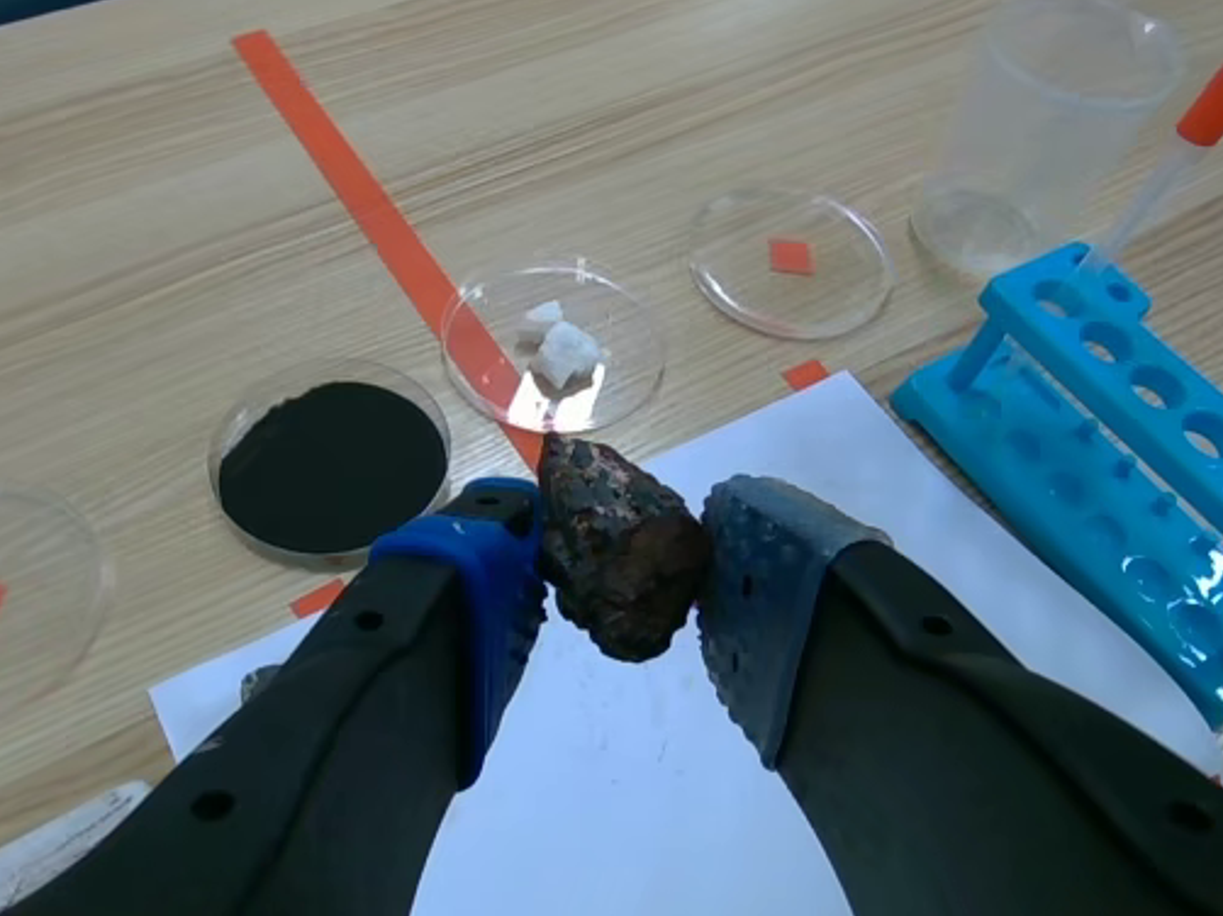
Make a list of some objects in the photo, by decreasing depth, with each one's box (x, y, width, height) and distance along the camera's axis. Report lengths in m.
- clear petri dish: [687, 188, 210, 151]; 0.423 m
- clear petri dish: [441, 258, 224, 176]; 0.392 m
- white chunk: [516, 300, 47, 46]; 0.383 m
- white chunk: [531, 322, 71, 68]; 0.373 m
- petri dish with black powder: [210, 361, 241, 204]; 0.351 m

